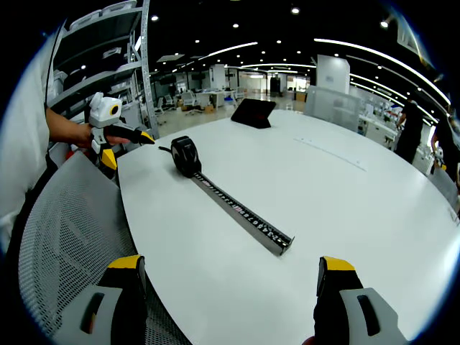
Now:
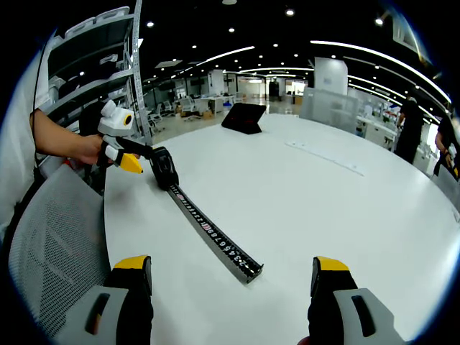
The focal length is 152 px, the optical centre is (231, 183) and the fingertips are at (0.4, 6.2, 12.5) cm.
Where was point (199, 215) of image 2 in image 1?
[228, 199]
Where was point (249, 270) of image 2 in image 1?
[282, 243]
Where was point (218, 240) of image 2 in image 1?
[250, 219]
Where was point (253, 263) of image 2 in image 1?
[285, 237]
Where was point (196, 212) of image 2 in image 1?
[225, 196]
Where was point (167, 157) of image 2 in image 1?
[192, 146]
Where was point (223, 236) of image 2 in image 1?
[254, 216]
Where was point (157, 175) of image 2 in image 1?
[180, 163]
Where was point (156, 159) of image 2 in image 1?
[181, 148]
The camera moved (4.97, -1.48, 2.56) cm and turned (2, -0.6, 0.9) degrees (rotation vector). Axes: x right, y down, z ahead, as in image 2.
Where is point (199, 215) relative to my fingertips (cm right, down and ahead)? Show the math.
Same point in image 1: (228, 199)
Lens distortion: small
With the camera's turn undone = (228, 199) rotated by (-2, 0.6, -0.9) degrees = (230, 204)
Parallax in x = 230 − 199 = 31 px
Pixels from centre = 230 − 231 = -1 px
Depth = (focal length × move right − pixels from centre × move ahead) ÷ parallax = (152 × 4.97 − (-1) × 2.56) ÷ 31 = (755.44 − (-2.56)) ÷ 31 = 758 ÷ 31 = 24.5 cm
Right of the camera ≈ -5.4 cm
Down from the camera ≈ 5.3 cm
From the fingertips = (right, down, depth) − fingertips = (-5.4, 5.3, 24.5) − (0.4, 6.2, 12.5) = (-5.8, -0.9, 12.0) cm
Between the fingers? no
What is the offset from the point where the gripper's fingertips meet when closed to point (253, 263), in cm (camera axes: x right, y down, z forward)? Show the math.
Same point in image 1: (285, 237)
Lens distortion: too large to triangulate
Depth ≈ 16.2 cm
Right of the camera ≈ 2.6 cm
Down from the camera ≈ 9.6 cm
From the fingertips = (right, down, depth) − fingertips = (2.6, 9.6, 16.2) − (0.4, 6.2, 12.5) = (2.2, 3.4, 3.7) cm
Between the fingers? no
